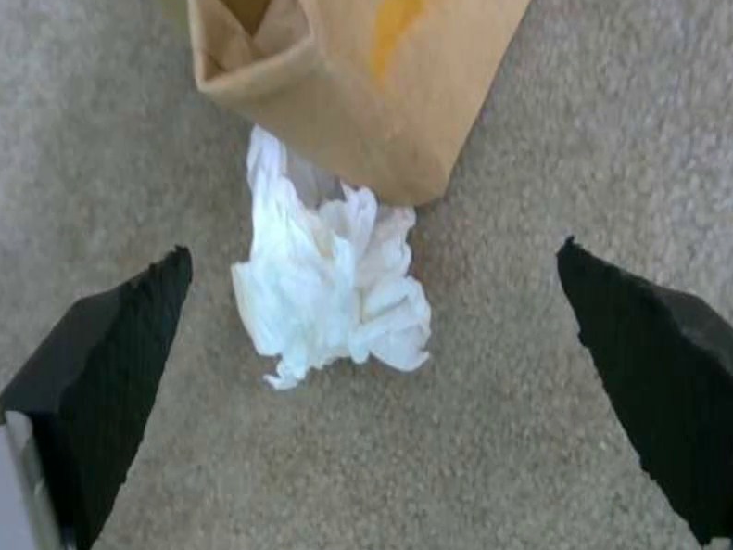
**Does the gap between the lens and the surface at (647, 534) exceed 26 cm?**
no

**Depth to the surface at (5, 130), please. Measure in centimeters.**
Roughly 20.4 cm.

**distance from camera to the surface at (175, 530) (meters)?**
The surface at (175, 530) sits about 0.176 m away.

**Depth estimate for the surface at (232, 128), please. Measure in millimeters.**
Depth: 186 mm.

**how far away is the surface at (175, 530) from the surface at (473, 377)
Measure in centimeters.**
About 12.5 cm.

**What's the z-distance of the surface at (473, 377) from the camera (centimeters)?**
Looks like 16.5 cm.

